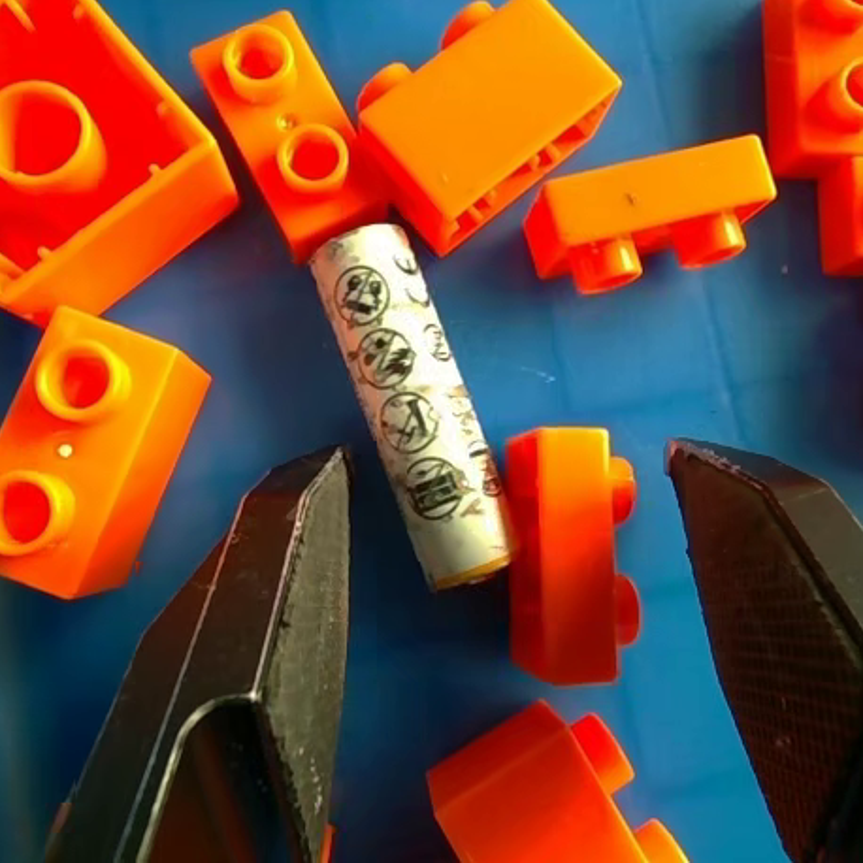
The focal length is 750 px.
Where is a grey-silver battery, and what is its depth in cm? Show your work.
Pixel: (407, 404)
Opposite edges: (351, 229), (481, 577)
Size in the image = √((481 - 351)² + (577 - 229)²) = 371 px
Physical size ≈ 4.7 cm
Distance = focal length · physical size / size in the image = 750 · 4.7 / 371 = 9.5 cm
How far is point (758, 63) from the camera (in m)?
0.118
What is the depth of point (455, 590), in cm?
10.5
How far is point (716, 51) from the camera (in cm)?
11.8
